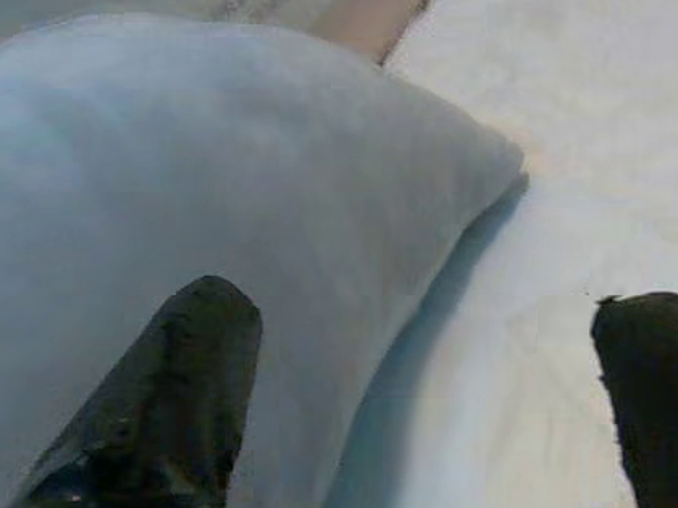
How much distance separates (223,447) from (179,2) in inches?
18.33

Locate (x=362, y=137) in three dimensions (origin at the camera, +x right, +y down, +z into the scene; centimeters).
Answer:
(1.0, -4.6, 26.3)

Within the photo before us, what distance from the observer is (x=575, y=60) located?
1.469ft

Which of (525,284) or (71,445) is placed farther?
(525,284)

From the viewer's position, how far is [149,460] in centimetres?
6.5

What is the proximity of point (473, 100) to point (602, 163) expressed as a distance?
153mm

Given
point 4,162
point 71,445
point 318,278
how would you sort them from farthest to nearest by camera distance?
1. point 318,278
2. point 4,162
3. point 71,445

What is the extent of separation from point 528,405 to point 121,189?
0.145m

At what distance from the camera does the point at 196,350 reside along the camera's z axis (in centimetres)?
8.2

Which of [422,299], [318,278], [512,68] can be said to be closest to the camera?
[318,278]

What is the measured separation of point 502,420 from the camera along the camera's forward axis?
0.217 m

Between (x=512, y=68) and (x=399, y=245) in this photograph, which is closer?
(x=399, y=245)

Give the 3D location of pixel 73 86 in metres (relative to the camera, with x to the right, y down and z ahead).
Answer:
(-0.079, -0.050, 0.203)

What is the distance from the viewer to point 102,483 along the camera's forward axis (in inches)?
2.42

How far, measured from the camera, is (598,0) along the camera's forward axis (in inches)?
20.88

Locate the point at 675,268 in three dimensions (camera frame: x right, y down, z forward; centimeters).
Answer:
(12.9, 0.6, 24.3)

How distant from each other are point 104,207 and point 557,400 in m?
0.153

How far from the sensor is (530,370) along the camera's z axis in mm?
230

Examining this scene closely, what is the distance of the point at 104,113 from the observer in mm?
198

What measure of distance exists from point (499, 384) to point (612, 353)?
0.464 feet

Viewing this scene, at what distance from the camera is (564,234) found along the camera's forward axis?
286mm

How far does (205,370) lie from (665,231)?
0.783ft

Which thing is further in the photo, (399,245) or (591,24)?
(591,24)
